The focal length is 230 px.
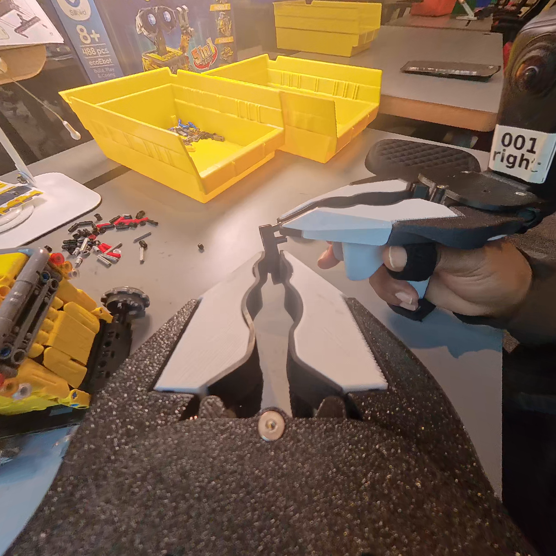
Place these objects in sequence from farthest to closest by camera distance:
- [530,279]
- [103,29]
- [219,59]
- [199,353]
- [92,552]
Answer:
[219,59]
[103,29]
[530,279]
[199,353]
[92,552]

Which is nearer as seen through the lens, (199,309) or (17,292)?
(199,309)

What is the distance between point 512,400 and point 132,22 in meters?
0.760

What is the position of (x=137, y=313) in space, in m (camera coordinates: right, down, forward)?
(-0.142, 0.036, 0.236)

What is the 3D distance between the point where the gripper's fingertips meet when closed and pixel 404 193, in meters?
0.100

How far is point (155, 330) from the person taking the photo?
23.1cm

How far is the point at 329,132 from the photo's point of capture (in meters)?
0.385

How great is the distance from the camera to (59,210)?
34.4cm

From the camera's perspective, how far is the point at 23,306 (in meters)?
0.129

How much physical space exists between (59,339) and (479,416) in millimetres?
309

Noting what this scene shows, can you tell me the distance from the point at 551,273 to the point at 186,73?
61.2 cm

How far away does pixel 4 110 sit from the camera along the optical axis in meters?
1.516

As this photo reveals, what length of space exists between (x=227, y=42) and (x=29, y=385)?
2.302ft

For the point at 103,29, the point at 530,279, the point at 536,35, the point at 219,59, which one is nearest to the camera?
the point at 536,35

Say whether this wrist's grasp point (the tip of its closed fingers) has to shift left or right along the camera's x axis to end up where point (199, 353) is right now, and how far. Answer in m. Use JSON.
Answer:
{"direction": "left", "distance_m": 0.024}

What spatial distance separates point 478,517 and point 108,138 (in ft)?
1.776

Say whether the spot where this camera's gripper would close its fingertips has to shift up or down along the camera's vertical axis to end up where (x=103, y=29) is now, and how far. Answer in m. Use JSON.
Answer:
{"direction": "up", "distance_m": 0.419}

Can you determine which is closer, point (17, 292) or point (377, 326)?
point (377, 326)

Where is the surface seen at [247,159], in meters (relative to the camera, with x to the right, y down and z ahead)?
(-0.048, -0.185, 0.365)

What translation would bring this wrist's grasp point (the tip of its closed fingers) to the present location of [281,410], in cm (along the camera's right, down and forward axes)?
(0.3, 11.1, 1.9)

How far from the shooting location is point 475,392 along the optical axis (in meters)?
0.196

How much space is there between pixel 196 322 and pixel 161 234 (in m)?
0.278

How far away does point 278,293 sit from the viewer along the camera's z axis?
0.849 feet

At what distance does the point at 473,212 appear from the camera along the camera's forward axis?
0.449 ft

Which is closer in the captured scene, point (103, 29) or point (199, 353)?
point (199, 353)

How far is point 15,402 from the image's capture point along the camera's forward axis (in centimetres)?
13.6

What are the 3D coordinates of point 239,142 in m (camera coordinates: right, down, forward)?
(-0.079, -0.278, 0.477)
